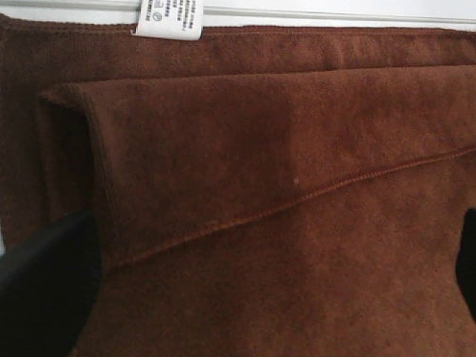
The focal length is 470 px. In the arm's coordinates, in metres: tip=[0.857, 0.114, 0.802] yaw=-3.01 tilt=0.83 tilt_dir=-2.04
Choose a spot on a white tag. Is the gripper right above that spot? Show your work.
White tag: pixel (171, 1)
Where the gripper would land: (170, 248)
Error right in the image ≈ -0.007 m
Error up in the image ≈ 0.106 m
Image right, in the arm's axes = (cos(yaw), sin(yaw)) = (cos(-3.01), sin(-3.01)) = (-0.991, -0.131)
Image up, in the arm's axes = (-sin(yaw), cos(yaw)) = (0.131, -0.991)
Move = error right × image right + error up × image up = -0.007 × (-0.991, -0.131) + 0.106 × (0.131, -0.991) = (0.021, -0.104) m
Goal = tip + move = (0.857, 0.114) + (0.021, -0.104) = (0.878, 0.010) m
Length of the move = √(0.021² + (-0.104)²) = 0.106 m
Lined up (within 0.02 m)? 0.106 ≥ 0.02, so no
